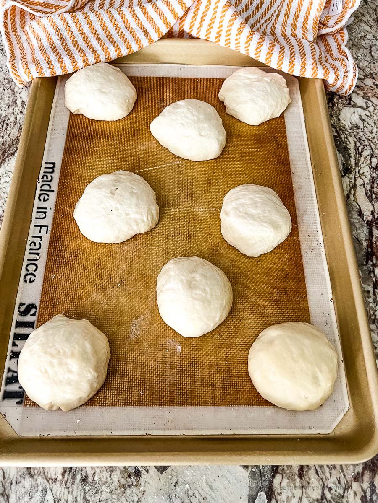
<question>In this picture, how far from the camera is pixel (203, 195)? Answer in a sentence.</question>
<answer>The z-distance from the camera to pixel (203, 195) is 52.1 cm.</answer>
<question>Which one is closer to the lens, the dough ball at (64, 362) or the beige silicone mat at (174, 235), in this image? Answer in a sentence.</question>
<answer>Between the beige silicone mat at (174, 235) and the dough ball at (64, 362), the nearer to the camera turns out to be the dough ball.</answer>
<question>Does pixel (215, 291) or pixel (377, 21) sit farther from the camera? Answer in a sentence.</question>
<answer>Of pixel (215, 291) and pixel (377, 21), the more remote from the camera is pixel (377, 21).</answer>
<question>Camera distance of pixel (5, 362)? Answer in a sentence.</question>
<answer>The z-distance from the camera to pixel (5, 362) is 44.0 cm.</answer>
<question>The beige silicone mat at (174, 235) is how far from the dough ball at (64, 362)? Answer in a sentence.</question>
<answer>A string stretched from the dough ball at (64, 362) to the beige silicone mat at (174, 235) would measure 16.6 cm.</answer>
